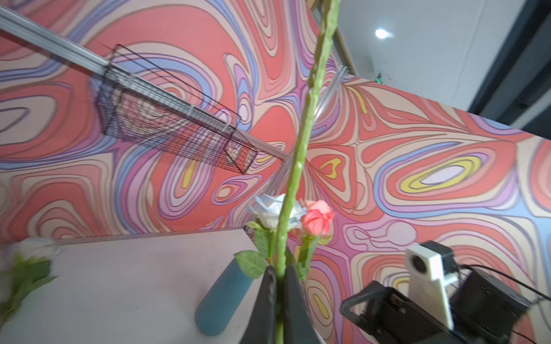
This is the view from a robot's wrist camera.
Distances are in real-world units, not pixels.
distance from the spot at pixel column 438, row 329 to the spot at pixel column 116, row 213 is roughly 789 millimeters
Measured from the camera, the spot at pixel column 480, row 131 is 630 millimeters away.
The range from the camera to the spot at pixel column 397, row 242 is 706 millimeters.
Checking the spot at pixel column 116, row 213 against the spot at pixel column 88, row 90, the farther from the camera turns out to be the spot at pixel column 116, row 213.
